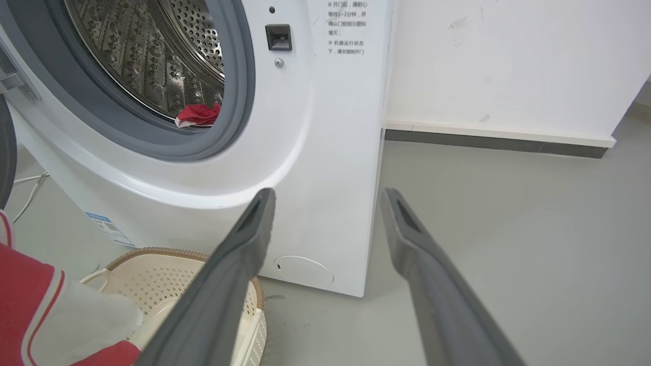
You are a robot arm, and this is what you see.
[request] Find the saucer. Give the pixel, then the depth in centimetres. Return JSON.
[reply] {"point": null, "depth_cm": null}
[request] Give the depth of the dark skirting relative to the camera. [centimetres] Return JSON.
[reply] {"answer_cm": 84}
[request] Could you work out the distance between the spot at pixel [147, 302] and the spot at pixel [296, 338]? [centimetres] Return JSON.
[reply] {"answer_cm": 31}
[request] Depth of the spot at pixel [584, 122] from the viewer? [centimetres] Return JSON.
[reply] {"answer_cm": 74}
